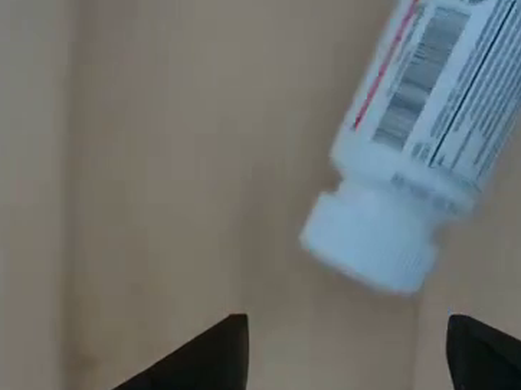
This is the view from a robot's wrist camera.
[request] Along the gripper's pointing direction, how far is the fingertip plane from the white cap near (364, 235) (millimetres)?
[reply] 38 millimetres.
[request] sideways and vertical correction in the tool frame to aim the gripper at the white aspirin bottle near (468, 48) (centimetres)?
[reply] Right by 3.2 centimetres, up by 6.6 centimetres.
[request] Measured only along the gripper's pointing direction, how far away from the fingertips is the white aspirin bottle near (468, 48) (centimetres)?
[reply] 4.2 centimetres.
